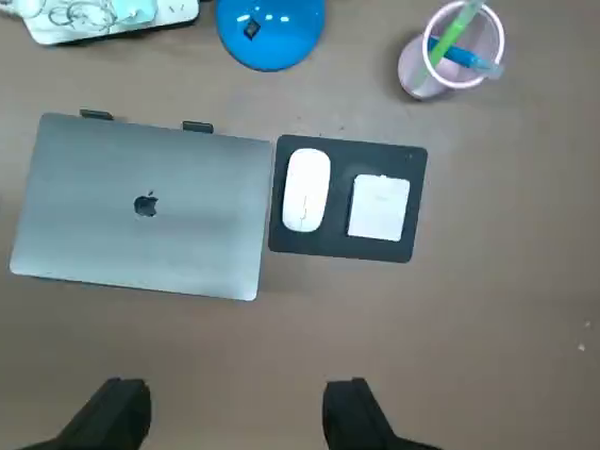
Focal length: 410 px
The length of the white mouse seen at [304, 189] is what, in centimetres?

11.0 cm

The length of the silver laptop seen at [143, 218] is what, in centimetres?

30.4 cm

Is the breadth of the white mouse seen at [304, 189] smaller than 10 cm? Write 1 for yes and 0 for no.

1

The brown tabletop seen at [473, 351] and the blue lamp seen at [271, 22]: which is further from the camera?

The brown tabletop

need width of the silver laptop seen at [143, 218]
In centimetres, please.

21.0 cm

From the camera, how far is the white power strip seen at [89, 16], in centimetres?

45.8 cm

